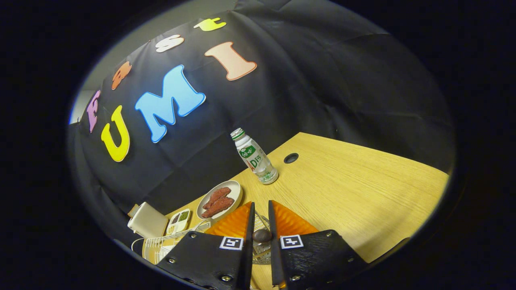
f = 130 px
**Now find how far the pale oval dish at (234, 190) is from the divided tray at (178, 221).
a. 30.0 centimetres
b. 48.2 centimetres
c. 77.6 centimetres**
a

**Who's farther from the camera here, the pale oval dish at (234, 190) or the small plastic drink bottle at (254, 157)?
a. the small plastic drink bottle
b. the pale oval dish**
b

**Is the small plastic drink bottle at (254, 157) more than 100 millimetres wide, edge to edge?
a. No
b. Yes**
a

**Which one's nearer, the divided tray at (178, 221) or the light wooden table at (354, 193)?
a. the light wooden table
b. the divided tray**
a

